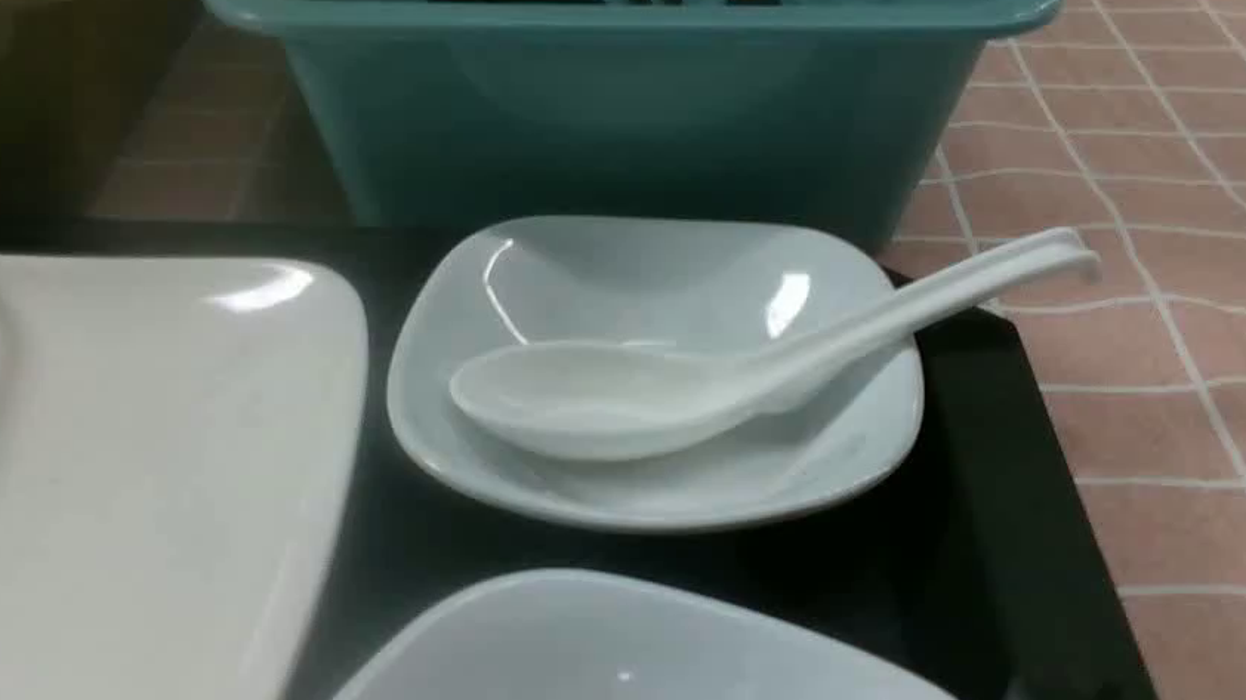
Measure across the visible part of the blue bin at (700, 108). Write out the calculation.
Real span ≈ 18.3 cm
Opposite edges: (287, 54), (978, 54)
Span in pixels = 978 − 287 = 691 px
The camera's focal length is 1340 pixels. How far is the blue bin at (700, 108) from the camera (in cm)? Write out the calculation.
Distance from the camera = focal length × real span ÷ span in pixels = 1340 × 18.3 ÷ 691 = 35.5 cm
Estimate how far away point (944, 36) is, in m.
0.351
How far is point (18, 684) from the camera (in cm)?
27.3
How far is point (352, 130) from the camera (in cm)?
37.2
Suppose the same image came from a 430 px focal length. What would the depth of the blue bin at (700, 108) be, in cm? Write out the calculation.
Distance from the camera = focal length × real span ÷ span in pixels = 430 × 18.3 ÷ 691 = 11.4 cm
